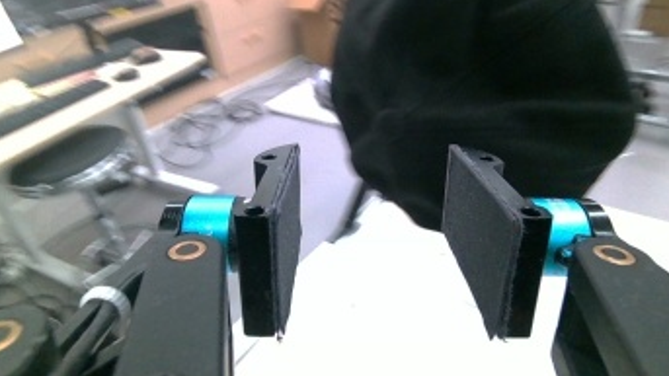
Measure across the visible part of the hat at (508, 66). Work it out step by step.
Physical span ≈ 18.5 cm
Endpoints: (340, 119), (612, 34)
Span in the image = √((612 - 340)² + (119 - 34)²) = 285 px
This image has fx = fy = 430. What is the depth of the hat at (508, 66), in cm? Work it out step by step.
Depth = focal length × physical span / span in the image = 430 × 18.5 / 285 = 27.9 cm
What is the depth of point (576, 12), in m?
0.249
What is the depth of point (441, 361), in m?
0.467
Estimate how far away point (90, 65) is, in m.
1.542
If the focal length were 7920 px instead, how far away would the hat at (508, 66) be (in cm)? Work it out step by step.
Depth = focal length × physical span / span in the image = 7920 × 18.5 / 285 = 514.1 cm
